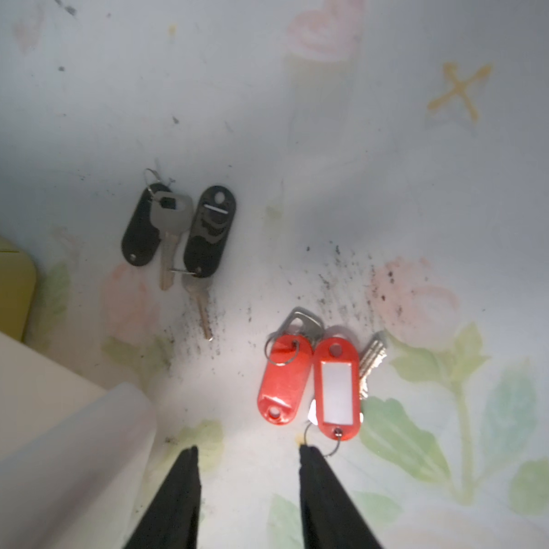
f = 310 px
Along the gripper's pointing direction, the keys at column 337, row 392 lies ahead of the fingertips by 54 mm.
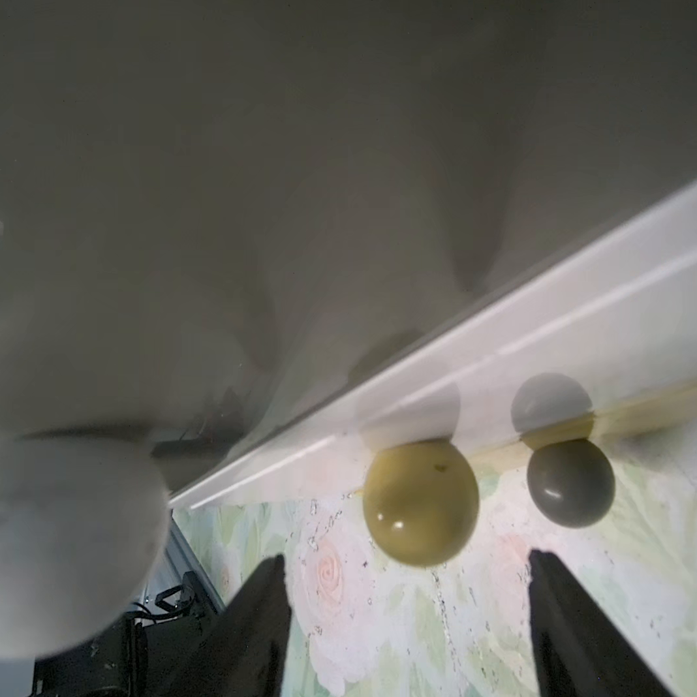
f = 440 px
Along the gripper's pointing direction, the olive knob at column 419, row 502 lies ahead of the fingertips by 14 mm.
